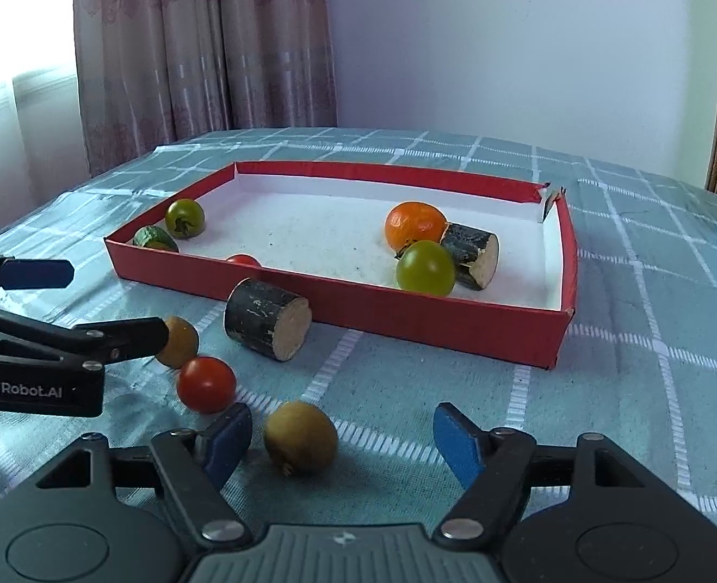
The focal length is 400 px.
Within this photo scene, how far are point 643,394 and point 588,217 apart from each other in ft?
0.78

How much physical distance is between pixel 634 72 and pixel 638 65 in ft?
0.09

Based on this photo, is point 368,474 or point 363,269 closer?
point 368,474

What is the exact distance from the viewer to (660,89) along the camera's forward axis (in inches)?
28.06

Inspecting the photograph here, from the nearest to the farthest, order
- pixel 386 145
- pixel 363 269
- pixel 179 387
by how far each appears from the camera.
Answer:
pixel 179 387, pixel 363 269, pixel 386 145

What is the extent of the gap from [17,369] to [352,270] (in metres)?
0.21

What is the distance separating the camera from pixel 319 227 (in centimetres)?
33.2

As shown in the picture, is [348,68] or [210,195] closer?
[210,195]

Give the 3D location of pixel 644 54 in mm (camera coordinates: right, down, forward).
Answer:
(712, -601, 695)

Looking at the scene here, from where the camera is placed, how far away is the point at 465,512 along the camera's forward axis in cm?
6.0

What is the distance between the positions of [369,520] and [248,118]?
117.9 centimetres

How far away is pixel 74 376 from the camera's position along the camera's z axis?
10.9 cm

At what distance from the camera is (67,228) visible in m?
0.40

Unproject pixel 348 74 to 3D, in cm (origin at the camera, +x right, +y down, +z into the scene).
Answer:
(-3.0, -75.9, 128.5)

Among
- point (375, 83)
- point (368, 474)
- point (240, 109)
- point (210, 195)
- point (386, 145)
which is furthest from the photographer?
point (375, 83)

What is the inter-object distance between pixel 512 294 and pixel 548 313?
0.07 meters

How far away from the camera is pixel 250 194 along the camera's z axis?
0.41 m

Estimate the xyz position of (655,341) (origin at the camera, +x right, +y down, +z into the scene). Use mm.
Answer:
(183, 28, 201)

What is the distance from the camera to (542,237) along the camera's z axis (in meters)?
0.31

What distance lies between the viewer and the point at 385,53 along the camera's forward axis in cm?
115.8

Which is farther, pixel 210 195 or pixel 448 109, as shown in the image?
pixel 448 109

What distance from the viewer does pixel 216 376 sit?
169mm

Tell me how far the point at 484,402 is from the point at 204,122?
3.480 feet
